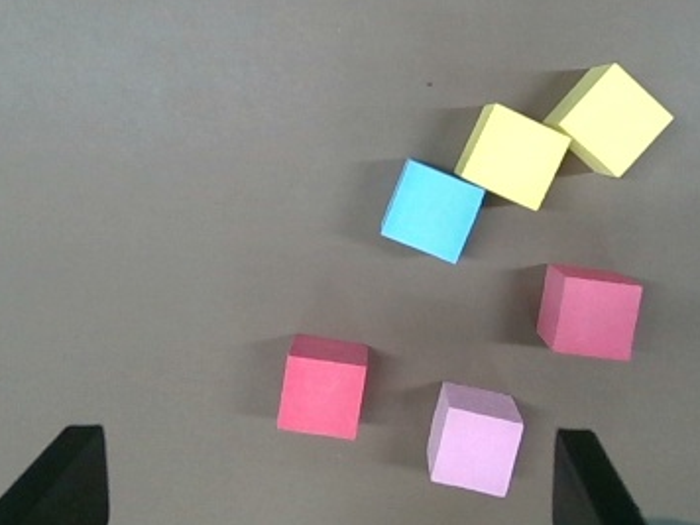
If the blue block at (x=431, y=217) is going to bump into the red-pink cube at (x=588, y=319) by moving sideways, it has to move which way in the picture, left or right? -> right
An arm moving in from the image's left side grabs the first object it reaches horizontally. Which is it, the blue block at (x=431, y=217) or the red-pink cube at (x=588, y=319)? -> the blue block
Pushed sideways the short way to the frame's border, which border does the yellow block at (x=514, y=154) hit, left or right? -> right
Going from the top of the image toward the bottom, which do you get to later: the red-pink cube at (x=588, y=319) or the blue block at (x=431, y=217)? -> the red-pink cube
